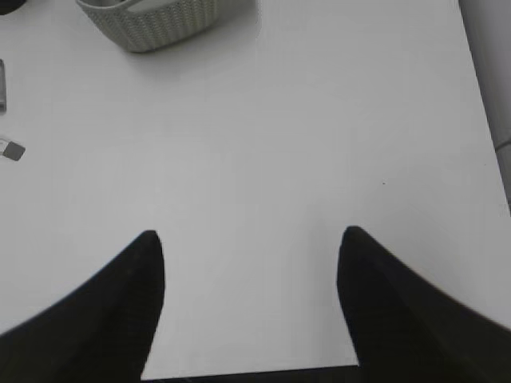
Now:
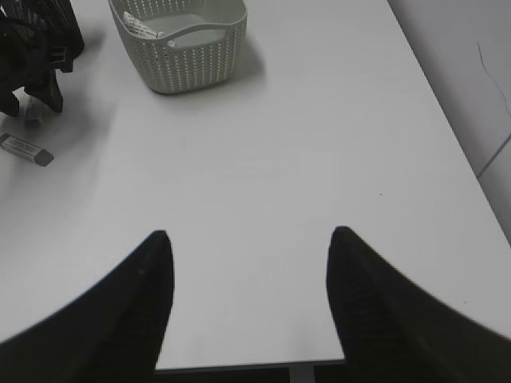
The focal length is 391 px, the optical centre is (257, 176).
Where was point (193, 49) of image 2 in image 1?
[160, 9]
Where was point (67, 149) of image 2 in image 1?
[38, 136]
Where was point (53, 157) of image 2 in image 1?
[24, 149]
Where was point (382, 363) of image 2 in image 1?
on the gripper
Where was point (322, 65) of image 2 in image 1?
out of view
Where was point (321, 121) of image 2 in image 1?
[323, 83]
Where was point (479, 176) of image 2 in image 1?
[499, 148]
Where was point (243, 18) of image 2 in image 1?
out of view
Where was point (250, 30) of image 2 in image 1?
out of view
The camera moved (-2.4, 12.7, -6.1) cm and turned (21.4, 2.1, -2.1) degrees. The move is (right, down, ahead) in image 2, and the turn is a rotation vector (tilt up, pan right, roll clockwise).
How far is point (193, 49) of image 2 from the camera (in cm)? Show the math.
Same point in image 1: (160, 9)
Lens distortion: small
Without the rotation = (160, 9) rotated by (-21.4, -2.1, 2.1) degrees = (156, 160)
Shift in y = 160 - 49 = 111 px
Pixels from centre = 160 - 176 = -16 px
Depth = (focal length × move down - pixels from centre × move ahead) / shift = (391 × 12.7 - (-16) × (-6.1)) / 111 = (4965.7 - 97.6) / 111 = 4868.1 / 111 = 43.9 cm
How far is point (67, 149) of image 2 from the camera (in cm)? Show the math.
Same point in image 1: (38, 136)
Lens distortion: small
Without the rotation = (38, 136) rotated by (-21.4, -2.1, 2.1) degrees = (11, 277)
Shift in y = 277 - 149 = 128 px
Pixels from centre = 277 - 176 = 101 px
Depth = (focal length × move down - pixels from centre × move ahead) / shift = (391 × 12.7 - 101 × (-6.1)) / 128 = (4965.7 - (-616.1)) / 128 = 5581.8 / 128 = 43.6 cm
